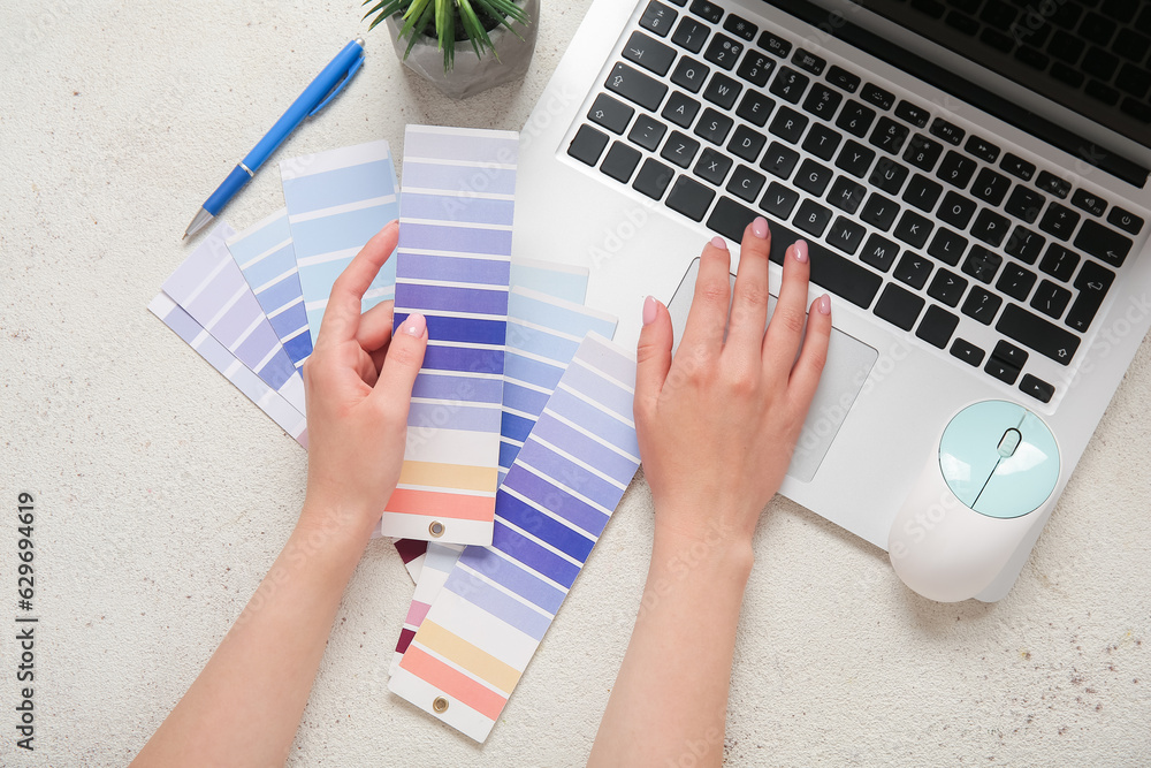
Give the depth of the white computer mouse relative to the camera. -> Roughly 18 inches.
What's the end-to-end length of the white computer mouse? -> Roughly 4 inches.
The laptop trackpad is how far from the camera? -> Roughly 20 inches.
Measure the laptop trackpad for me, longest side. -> Roughly 4 inches.
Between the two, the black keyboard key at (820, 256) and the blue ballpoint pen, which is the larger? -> The blue ballpoint pen.
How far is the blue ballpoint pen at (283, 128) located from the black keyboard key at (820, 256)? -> Roughly 12 inches.
